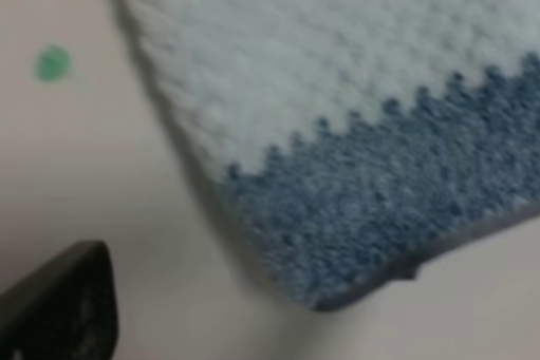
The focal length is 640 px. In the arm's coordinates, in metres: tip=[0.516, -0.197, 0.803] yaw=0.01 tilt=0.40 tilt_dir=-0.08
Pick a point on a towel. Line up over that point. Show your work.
Towel: at (407, 57)
Where the gripper would land: (279, 177)
Error right in the image ≈ 0.031 m
Error up in the image ≈ 0.029 m
Image right, in the arm's axes = (cos(yaw), sin(yaw)) = (cos(0.01), sin(0.01)) = (1.000, 0.010)
Image up, in the arm's axes = (-sin(yaw), cos(yaw)) = (-0.010, 1.000)
Move = error right · image right + error up · image up = 0.031 · (1.000, 0.010) + 0.029 · (-0.010, 1.000) = (0.031, 0.029) m
New position = tip + move = (0.516, -0.197) + (0.031, 0.029) = (0.547, -0.168) m
Distance to move = √(0.031² + 0.029²) = 0.042 m
Lined up already (within 0.02 m)? 0.042 ≥ 0.02, so no
